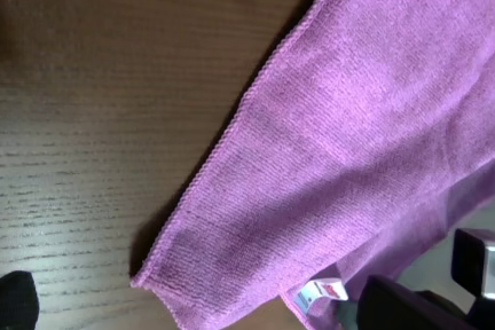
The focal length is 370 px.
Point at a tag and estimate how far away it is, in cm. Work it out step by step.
Pixel: (322, 287)
Endpoints: (294, 300), (342, 285)
Size in pixels = √((342 − 294)² + (300 − 285)²) = 50 px
Real size ≈ 3.7 cm
Depth = focal length × real size ÷ size in pixels = 370 × 3.7 ÷ 50 = 27.4 cm
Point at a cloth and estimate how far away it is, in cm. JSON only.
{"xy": [393, 124], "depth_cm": 23.0}
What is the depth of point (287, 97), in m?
0.188
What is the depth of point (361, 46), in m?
0.194
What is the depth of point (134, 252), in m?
0.189
